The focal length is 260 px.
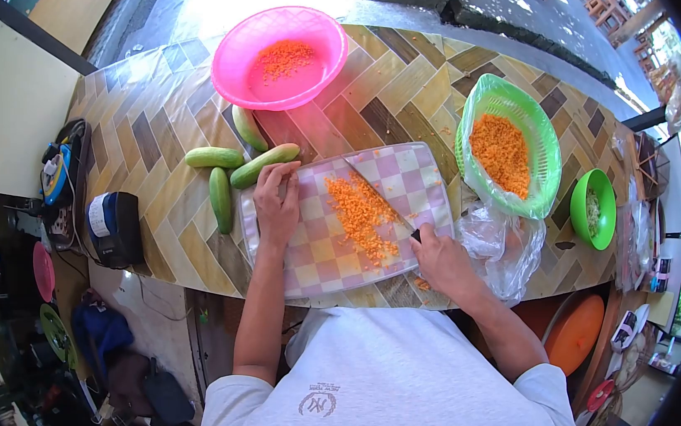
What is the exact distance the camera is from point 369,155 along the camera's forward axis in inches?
17.08

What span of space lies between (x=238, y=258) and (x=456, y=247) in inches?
14.49

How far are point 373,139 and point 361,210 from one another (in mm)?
134

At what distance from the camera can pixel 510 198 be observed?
325 millimetres

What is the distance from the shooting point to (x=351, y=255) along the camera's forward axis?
42.5cm

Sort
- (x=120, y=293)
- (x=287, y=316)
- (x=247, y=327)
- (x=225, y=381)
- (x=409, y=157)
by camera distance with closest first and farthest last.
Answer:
(x=225, y=381)
(x=247, y=327)
(x=409, y=157)
(x=287, y=316)
(x=120, y=293)

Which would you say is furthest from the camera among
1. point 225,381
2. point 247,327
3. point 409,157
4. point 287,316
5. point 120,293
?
point 120,293

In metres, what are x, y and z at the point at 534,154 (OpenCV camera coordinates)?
(0.390, -0.111, 0.391)

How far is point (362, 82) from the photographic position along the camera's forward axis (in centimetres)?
45.9

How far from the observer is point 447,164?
451 millimetres

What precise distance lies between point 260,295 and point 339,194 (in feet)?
0.68

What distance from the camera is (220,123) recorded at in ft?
1.48

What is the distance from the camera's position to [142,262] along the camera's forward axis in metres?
0.42

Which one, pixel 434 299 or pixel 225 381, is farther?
pixel 434 299

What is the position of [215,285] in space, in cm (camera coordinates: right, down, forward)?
(-23.5, 14.1, 43.0)

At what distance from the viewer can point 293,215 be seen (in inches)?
14.75

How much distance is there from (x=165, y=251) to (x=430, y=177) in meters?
0.54

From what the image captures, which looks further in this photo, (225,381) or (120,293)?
(120,293)

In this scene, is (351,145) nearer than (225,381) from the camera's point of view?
No

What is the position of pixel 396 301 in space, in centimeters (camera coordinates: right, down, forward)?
(10.1, 15.9, 43.3)

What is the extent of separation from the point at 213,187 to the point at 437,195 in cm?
39.4

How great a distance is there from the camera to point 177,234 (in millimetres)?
434

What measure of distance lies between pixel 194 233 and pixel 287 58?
15.90 inches
